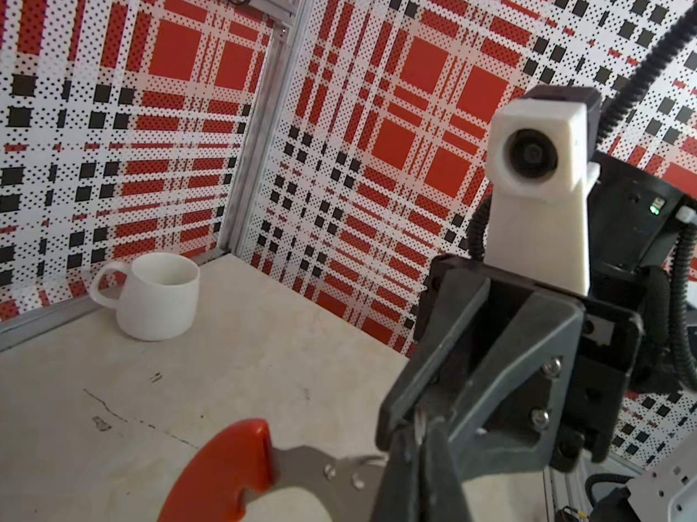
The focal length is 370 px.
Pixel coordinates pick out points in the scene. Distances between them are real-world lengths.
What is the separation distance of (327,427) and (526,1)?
0.685 meters

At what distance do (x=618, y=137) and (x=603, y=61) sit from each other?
0.381 ft

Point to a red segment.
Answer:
[213,484]

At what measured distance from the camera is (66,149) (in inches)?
20.68

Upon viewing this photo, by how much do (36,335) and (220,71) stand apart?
428 mm

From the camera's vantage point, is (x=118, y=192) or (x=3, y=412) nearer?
(x=3, y=412)

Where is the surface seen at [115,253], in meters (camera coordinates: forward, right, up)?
(0.678, -0.362, 0.015)

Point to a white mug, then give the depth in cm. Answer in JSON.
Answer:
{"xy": [156, 294], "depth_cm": 55.2}

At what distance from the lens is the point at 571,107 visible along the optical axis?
4.79 inches

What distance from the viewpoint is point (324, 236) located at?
819 mm

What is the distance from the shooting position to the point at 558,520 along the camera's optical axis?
51.4cm

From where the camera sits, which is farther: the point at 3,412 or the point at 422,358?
the point at 3,412

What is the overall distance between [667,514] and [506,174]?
0.461 m

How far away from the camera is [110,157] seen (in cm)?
58.1

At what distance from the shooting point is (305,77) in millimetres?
731

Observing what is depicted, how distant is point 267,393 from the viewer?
22.49 inches

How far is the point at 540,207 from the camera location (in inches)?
5.84

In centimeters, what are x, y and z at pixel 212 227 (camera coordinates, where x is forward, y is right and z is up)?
(84.6, -27.4, 6.9)
